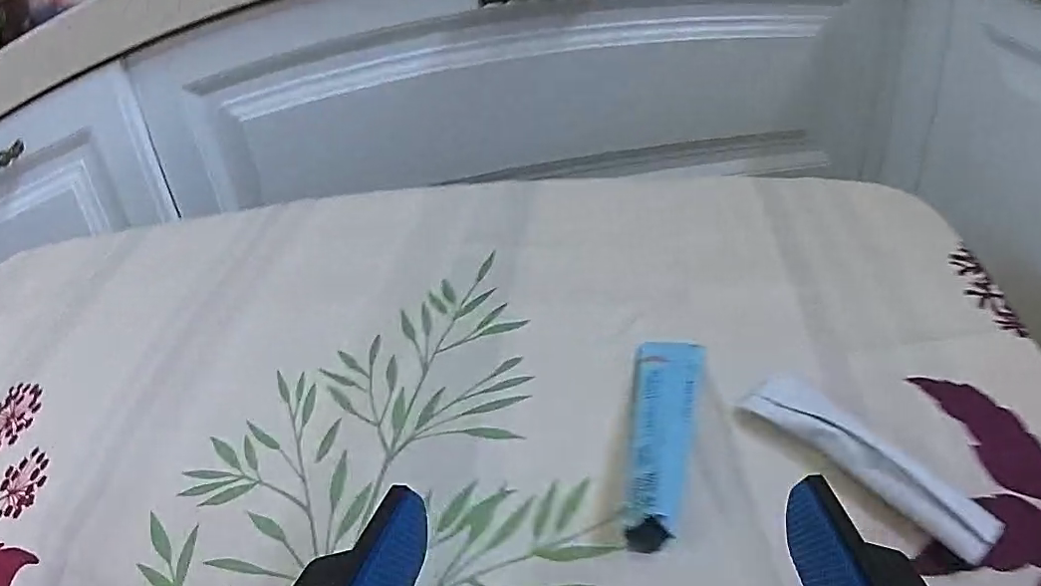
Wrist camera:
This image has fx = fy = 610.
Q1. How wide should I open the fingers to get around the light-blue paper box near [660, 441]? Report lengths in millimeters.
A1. My estimate is 20 millimeters.

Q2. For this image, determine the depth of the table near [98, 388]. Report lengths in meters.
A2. It's 0.222 meters away.

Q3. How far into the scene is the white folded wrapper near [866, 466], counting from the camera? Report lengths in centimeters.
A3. The white folded wrapper near [866, 466] sits about 17.1 centimeters away.

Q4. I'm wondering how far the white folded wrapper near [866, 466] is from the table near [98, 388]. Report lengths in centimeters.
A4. About 33.1 centimeters, straight-line.

